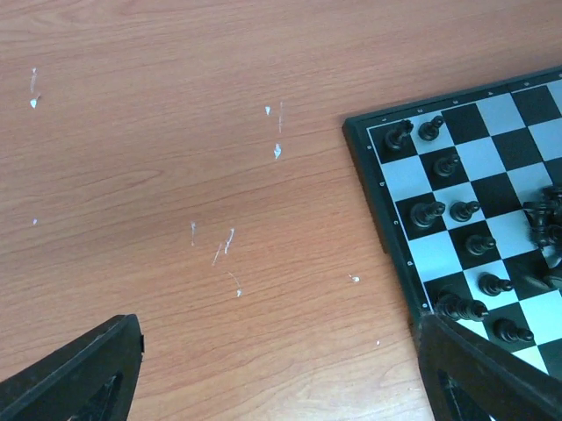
does the camera sit more than 0.2 m from the spot at pixel 82,270
Reply YES or NO.
YES

Any idea how far the spot at pixel 254,403 is from the spot at pixel 363,335?
About 0.095 m

How far from the camera would you say the spot at pixel 497,167 is?
About 0.270 m

The spot at pixel 528,60 and the spot at pixel 204,286: which is further from the camera?
The spot at pixel 528,60

Is it more than 0.2 m from the camera to the spot at pixel 277,44? Reply YES or NO.
YES

